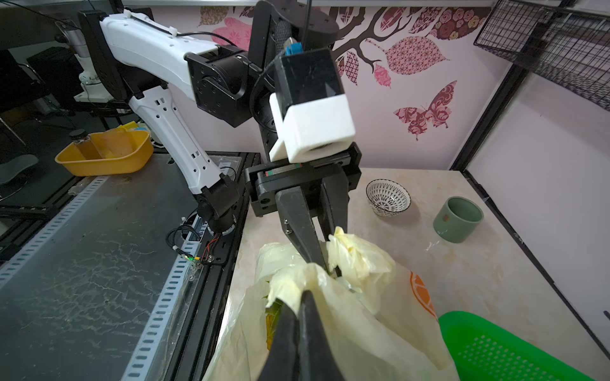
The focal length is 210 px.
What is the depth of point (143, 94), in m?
0.369
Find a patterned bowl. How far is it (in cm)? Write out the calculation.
Pixel: (387, 197)
Edges: (380, 179), (396, 214)
Span in the image = sqrt((396 - 380)**2 + (214 - 179)**2) = 38 px
Real span ~ 10.2 cm
Distance from the camera = focal length * real span / span in the image = 210 * 10.2 / 38 = 56.4 cm
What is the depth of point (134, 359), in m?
0.367
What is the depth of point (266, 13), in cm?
18.0
